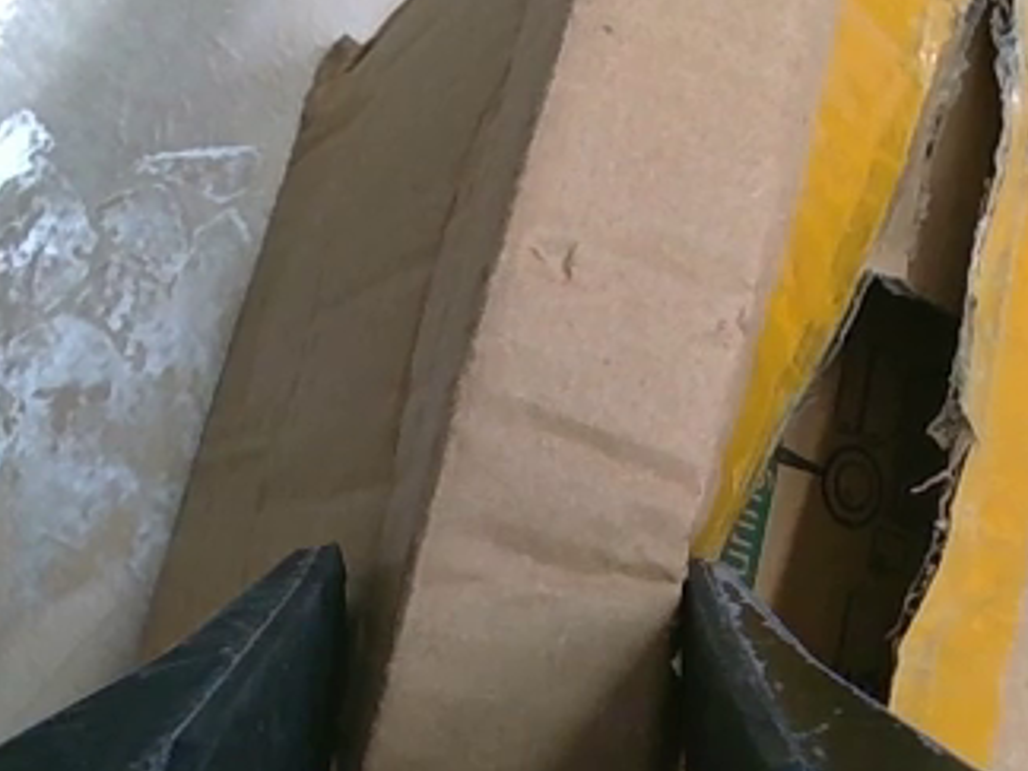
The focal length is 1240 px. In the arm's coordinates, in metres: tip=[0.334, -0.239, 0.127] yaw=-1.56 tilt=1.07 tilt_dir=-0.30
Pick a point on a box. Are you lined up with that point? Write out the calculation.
Box: at (594, 201)
Spot straight below the gripper: (507, 582)
Error right in the image ≈ -0.001 m
Error up in the image ≈ 0.042 m
Image right, in the arm's axes = (cos(yaw), sin(yaw)) = (cos(-1.56), sin(-1.56)) = (0.011, -1.000)
Image up, in the arm's axes = (-sin(yaw), cos(yaw)) = (1.000, 0.011)
Move = error right × image right + error up × image up = -0.001 × (0.011, -1.000) + 0.042 × (1.000, 0.011) = (0.042, 0.001) m
New position = tip + move = (0.334, -0.239) + (0.042, 0.001) = (0.376, -0.238) m
Length of the move = √(0.042² + 0.001²) = 0.042 m
Lined up (within 0.02 m)? 0.042 ≥ 0.02, so no
